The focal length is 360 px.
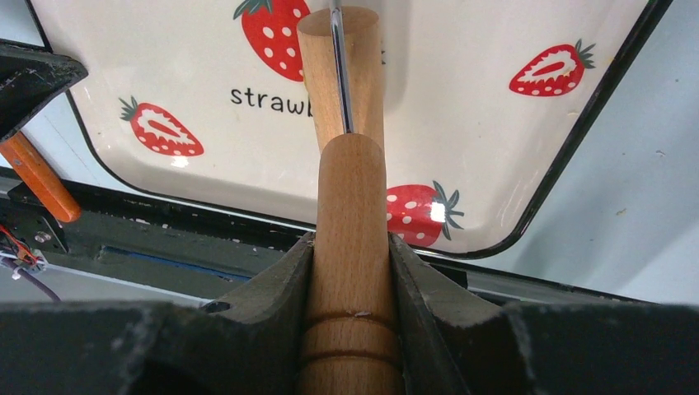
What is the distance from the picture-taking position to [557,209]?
0.888ft

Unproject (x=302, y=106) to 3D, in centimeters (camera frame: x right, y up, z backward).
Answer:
(-3.5, 6.5, -24.8)

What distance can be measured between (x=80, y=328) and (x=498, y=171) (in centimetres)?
26.2

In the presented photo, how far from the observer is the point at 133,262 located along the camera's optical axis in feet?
1.34

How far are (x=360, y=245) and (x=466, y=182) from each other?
0.18 m

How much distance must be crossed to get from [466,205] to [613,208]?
106mm

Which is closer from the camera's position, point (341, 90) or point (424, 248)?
point (341, 90)

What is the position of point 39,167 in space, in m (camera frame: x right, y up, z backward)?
(-0.287, 0.029, -0.323)

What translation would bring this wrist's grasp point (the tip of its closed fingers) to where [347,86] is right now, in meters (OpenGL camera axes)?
(-0.002, 0.067, -0.006)

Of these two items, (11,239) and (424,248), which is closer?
(424,248)

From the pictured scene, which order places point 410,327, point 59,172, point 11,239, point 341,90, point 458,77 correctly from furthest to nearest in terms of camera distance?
point 11,239 → point 59,172 → point 458,77 → point 341,90 → point 410,327

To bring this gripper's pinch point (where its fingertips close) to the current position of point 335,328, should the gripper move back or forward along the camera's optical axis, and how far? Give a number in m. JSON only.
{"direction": "back", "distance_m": 0.053}

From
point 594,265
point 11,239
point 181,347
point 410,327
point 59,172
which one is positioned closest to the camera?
point 181,347

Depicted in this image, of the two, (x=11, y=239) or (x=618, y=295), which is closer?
(x=618, y=295)

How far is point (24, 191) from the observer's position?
366mm

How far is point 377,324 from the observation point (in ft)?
0.32

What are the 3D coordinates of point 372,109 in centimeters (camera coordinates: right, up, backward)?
(1.0, 4.4, -17.6)

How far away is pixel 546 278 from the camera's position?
1.055 ft

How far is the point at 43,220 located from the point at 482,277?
18.28 inches

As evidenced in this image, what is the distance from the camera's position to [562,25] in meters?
0.19

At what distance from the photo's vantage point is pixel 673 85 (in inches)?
7.95

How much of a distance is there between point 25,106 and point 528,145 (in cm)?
33.6

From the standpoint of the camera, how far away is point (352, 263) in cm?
11.0

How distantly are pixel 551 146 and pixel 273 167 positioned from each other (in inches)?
8.07

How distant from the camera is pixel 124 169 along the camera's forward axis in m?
0.31

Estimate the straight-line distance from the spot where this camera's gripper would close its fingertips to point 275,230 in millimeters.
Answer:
212

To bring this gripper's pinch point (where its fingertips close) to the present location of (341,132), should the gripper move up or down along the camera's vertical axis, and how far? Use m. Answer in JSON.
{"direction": "up", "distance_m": 0.051}
